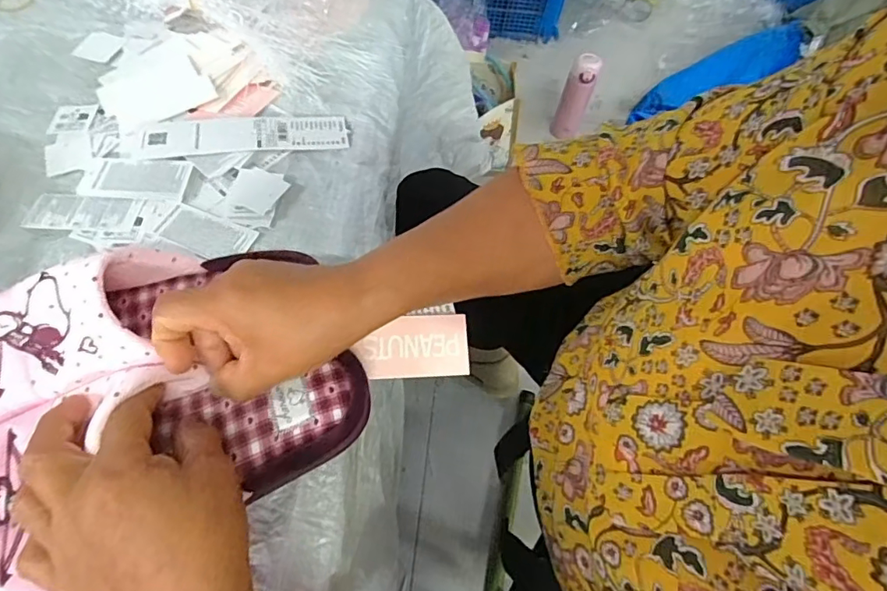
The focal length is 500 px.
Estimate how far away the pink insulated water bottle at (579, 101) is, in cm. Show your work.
Edges: (590, 53), (560, 139)
True size ≈ 21.4 cm
Size in pixels = √((590 − 560)² + (139 − 53)²) = 91 px
Depth = focal length × true size ÷ size in pixels = 500 × 21.4 ÷ 91 = 117.6 cm
